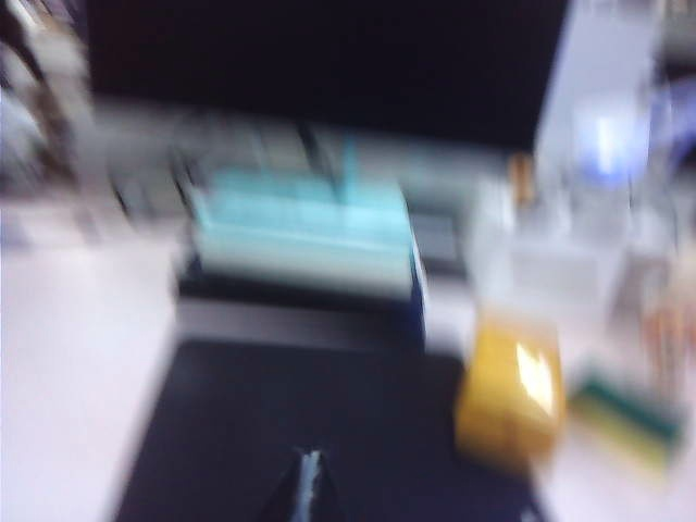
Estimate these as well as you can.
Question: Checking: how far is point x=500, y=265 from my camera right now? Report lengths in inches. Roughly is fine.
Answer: About 26 inches.

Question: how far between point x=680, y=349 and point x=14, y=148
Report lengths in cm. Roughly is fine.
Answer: About 95 centimeters.

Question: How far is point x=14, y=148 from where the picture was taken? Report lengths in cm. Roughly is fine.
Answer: About 77 centimeters.

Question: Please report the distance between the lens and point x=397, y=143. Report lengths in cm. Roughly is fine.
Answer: About 61 centimeters.

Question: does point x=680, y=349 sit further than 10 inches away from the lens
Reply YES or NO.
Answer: YES.

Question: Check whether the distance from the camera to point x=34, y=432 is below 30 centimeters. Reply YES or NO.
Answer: NO.

